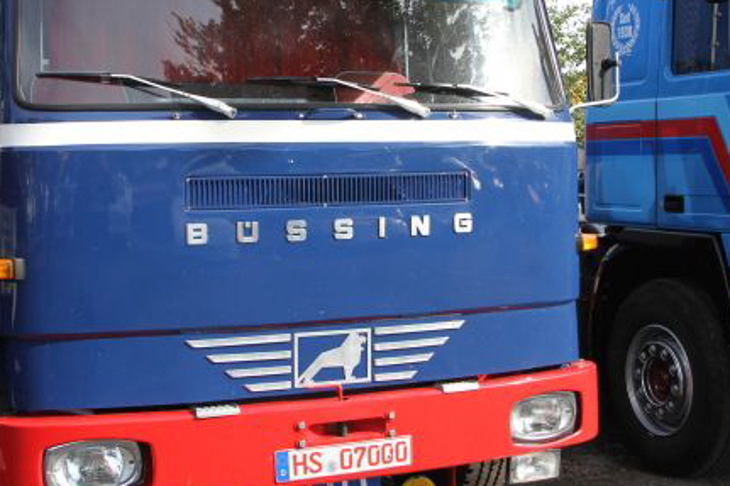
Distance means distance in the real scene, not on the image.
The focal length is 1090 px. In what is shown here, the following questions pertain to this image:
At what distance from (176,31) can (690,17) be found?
3145 millimetres

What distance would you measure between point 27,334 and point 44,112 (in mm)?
742

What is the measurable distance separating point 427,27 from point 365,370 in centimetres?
135

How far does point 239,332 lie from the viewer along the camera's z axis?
3.85 metres

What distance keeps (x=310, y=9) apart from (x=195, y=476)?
5.71ft

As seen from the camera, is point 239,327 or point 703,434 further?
point 703,434

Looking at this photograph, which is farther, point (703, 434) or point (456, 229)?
point (703, 434)

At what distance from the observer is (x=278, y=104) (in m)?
3.87

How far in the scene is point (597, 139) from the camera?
21.6ft

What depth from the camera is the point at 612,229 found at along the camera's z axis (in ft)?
21.0

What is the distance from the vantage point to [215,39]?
3896mm

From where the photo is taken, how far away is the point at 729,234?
5.48 meters

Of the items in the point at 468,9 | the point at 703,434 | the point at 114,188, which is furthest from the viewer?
the point at 703,434

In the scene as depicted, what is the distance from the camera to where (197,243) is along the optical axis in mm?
3754

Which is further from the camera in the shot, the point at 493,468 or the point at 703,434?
the point at 703,434

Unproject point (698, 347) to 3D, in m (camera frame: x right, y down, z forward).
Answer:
(1.69, 0.53, 5.55)

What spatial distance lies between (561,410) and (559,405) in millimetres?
24

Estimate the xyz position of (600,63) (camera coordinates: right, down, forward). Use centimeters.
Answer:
(109, -83, 497)

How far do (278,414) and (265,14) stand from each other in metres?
1.44

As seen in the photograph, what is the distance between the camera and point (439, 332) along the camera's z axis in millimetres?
4114

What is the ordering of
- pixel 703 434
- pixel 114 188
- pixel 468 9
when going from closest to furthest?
pixel 114 188, pixel 468 9, pixel 703 434

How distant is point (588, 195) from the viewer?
6.70 m

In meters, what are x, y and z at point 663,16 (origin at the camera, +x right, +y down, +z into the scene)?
(1.66, -1.26, 5.98)
